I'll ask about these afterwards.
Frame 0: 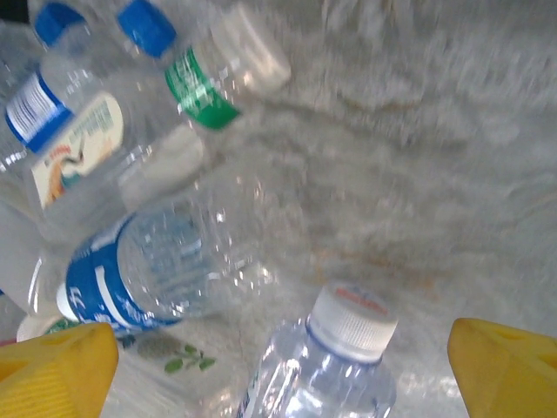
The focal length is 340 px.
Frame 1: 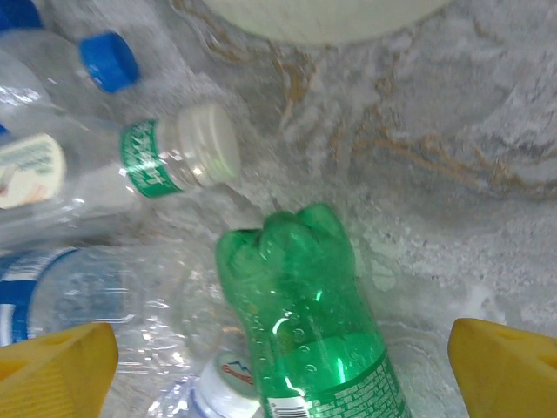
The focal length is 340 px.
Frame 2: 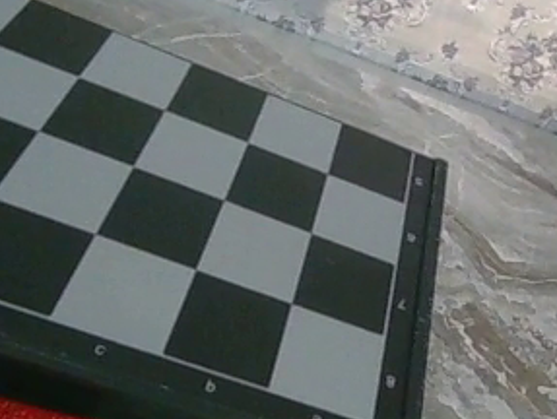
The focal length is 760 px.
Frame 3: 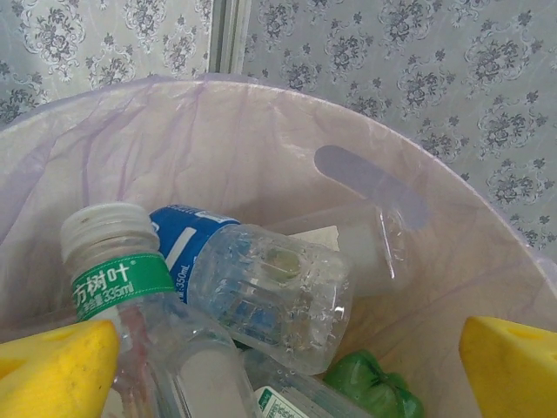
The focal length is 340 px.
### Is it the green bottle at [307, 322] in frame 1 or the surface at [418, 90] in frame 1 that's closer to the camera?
green bottle at [307, 322] in frame 1

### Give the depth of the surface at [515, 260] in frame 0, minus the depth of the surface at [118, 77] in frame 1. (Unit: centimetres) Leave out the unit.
-5.6

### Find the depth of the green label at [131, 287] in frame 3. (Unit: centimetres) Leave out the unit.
13.6

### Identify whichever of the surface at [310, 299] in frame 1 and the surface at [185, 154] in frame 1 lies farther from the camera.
surface at [185, 154] in frame 1

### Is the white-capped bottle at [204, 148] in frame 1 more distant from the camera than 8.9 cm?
Yes

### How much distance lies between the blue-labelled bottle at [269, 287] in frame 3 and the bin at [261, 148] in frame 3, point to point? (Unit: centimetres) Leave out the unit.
10.5

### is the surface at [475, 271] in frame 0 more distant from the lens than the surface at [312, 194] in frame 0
No

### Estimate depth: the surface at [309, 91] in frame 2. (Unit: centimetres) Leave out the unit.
46.5

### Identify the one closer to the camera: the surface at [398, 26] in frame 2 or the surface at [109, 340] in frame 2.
surface at [109, 340] in frame 2

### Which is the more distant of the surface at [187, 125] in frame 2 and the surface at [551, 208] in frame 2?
surface at [551, 208] in frame 2

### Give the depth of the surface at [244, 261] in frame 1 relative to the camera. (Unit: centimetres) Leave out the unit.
14.1

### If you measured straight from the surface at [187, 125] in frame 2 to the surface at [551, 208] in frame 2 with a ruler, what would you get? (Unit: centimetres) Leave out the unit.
24.0

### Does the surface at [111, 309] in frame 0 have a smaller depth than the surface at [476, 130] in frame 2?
Yes

